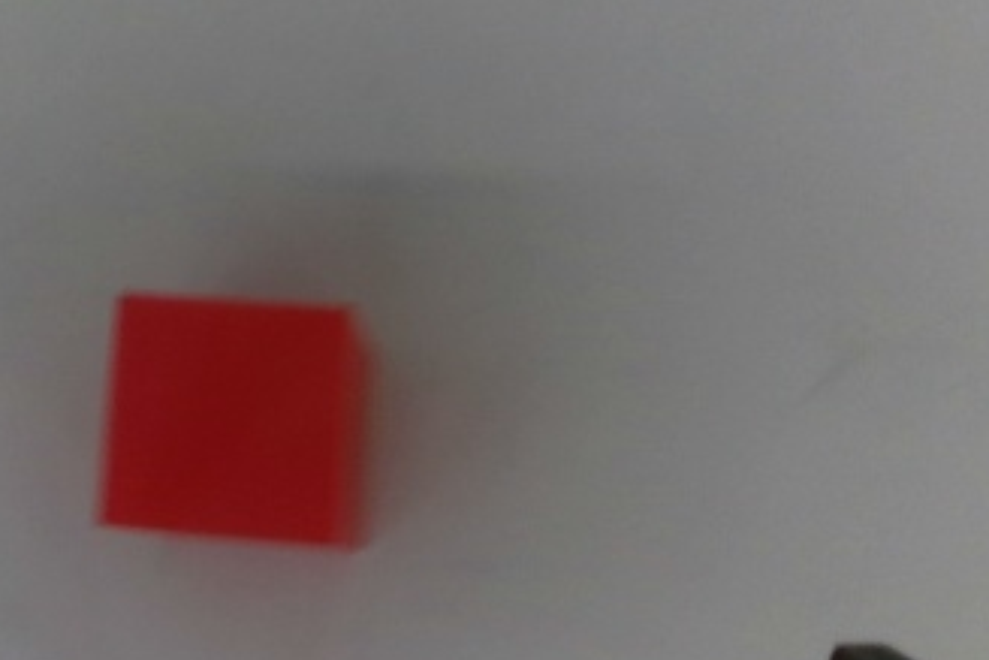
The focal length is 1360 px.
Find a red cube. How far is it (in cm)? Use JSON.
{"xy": [239, 378], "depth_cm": 25.3}
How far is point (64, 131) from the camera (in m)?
0.340
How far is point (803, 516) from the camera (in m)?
0.307
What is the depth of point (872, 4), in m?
0.320
